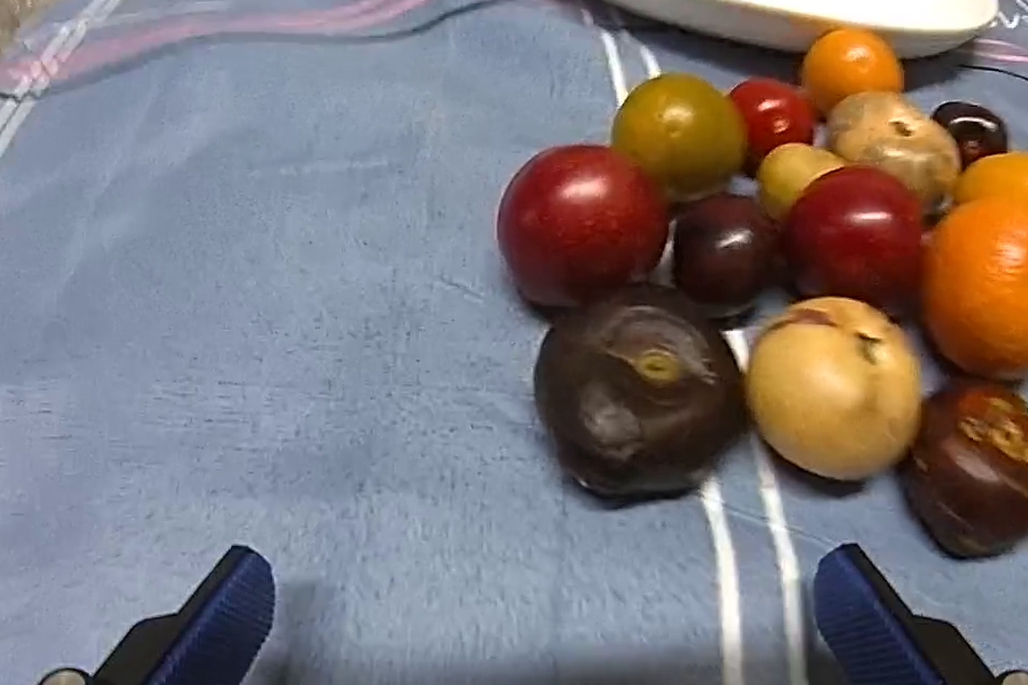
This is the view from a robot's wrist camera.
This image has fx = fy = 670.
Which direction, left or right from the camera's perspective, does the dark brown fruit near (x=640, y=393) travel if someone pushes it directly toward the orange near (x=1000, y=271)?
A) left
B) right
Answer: B
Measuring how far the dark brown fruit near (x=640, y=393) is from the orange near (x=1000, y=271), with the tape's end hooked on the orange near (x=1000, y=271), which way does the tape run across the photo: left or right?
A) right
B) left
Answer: B
